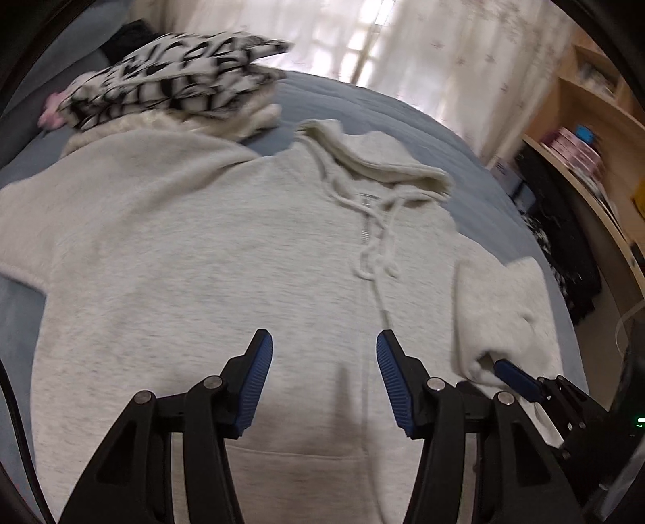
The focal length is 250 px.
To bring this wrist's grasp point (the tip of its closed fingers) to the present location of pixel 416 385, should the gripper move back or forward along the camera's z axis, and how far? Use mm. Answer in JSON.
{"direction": "back", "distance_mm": 55}

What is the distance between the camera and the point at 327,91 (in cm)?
68.0

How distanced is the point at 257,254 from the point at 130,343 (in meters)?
0.135

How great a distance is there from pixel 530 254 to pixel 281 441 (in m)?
0.642

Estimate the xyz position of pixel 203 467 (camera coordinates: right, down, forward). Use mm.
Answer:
(-27, 44, 40)

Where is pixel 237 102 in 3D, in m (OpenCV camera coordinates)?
(-0.106, -0.215, 0.244)

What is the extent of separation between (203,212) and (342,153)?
0.223 metres

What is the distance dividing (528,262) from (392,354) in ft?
1.221

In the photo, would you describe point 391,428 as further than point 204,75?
No

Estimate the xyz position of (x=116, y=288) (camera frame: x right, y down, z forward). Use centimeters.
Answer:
(-16.6, 1.1, 15.1)

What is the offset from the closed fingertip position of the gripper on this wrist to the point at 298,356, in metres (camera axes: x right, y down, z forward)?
(-0.016, 0.024, 0.042)

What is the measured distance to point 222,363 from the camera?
15.4cm

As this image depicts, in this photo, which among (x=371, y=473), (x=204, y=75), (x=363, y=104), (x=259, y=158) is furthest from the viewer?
(x=363, y=104)

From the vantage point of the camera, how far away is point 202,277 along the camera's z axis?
18.9 cm

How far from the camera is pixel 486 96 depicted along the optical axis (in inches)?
29.87

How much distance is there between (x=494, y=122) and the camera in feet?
2.725

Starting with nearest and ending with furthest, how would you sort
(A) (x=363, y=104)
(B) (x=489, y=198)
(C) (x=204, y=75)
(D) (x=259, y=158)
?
(C) (x=204, y=75)
(D) (x=259, y=158)
(B) (x=489, y=198)
(A) (x=363, y=104)

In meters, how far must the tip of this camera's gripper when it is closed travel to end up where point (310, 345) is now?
0.053

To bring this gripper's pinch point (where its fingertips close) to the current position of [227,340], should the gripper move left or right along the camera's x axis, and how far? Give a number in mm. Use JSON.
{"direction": "left", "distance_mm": 67}

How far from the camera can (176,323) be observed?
0.159 metres

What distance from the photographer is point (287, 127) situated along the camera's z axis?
0.415 metres

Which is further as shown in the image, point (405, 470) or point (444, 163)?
point (444, 163)

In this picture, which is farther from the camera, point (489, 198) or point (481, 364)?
point (489, 198)

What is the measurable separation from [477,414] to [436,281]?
223mm

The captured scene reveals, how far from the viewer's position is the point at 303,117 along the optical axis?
0.461 meters

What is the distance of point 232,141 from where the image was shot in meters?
0.300
